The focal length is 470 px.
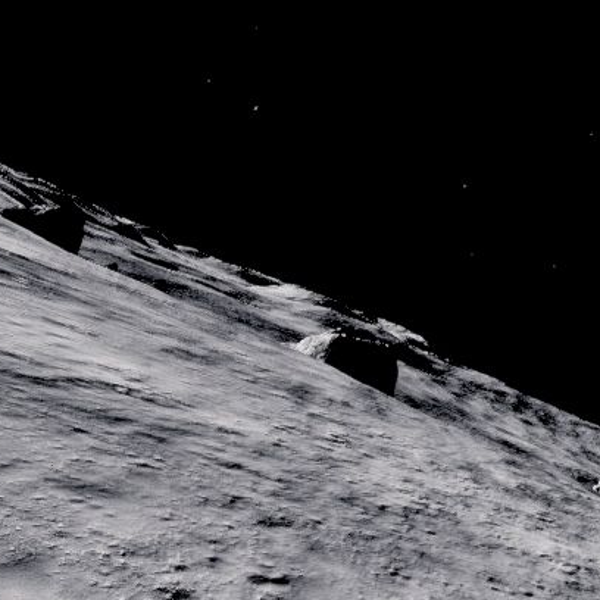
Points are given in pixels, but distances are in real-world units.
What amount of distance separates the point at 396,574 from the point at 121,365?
13231 millimetres

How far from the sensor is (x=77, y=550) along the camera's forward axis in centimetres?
737

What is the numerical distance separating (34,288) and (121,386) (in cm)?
1458

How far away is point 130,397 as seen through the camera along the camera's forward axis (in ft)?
51.6

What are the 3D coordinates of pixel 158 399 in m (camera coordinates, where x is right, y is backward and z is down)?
(-4.88, -16.80, 3.51)

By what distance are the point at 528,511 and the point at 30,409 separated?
22.5 meters

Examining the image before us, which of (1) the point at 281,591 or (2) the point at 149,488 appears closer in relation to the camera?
(1) the point at 281,591

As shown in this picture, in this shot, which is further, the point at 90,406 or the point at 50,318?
the point at 50,318

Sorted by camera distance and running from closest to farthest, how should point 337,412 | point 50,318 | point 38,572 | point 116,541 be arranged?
point 38,572 → point 116,541 → point 50,318 → point 337,412

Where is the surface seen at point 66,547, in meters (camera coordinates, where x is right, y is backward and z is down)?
(-3.47, -7.35, 3.74)

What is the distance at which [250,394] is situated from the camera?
24.0 meters

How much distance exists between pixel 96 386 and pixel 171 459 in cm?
484

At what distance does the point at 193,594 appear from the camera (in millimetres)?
7387

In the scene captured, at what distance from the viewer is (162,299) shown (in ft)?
159

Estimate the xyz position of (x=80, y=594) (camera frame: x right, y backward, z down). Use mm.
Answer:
(-2905, -6517, 3952)

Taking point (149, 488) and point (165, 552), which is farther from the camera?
point (149, 488)

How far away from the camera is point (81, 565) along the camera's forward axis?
279 inches

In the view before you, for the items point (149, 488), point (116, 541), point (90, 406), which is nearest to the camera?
point (116, 541)

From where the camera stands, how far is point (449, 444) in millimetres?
33338

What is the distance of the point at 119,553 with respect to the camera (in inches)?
303

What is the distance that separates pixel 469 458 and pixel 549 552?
14.2m

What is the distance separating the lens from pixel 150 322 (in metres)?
33.0

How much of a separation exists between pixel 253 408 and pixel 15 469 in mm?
12993
